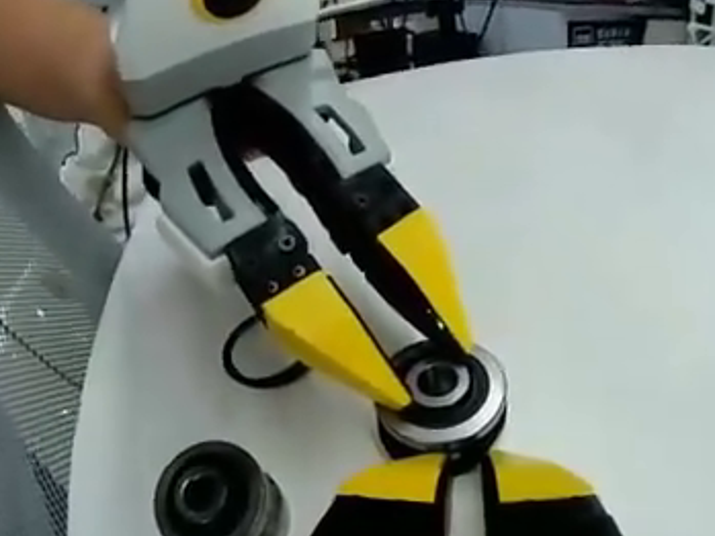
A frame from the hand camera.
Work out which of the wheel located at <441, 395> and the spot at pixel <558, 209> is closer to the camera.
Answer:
the wheel located at <441, 395>
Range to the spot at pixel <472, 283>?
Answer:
19.2cm
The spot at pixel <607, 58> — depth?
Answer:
51.2cm
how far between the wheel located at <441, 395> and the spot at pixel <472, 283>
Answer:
7.9cm
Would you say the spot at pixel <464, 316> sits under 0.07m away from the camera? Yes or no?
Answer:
no
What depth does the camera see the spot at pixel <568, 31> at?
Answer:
146.1cm
